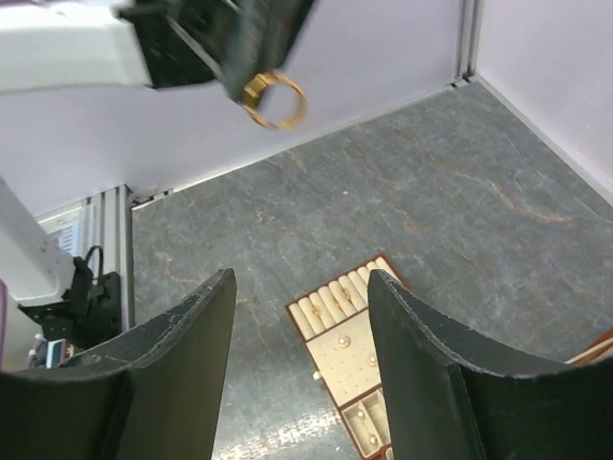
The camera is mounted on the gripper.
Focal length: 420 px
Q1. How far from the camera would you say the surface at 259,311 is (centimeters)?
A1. 60 cm, roughly.

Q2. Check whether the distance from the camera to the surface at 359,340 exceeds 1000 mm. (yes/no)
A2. no

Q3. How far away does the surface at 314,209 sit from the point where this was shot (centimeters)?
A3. 69 cm.

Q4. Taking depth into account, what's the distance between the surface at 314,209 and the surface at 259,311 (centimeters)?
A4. Approximately 19 cm.

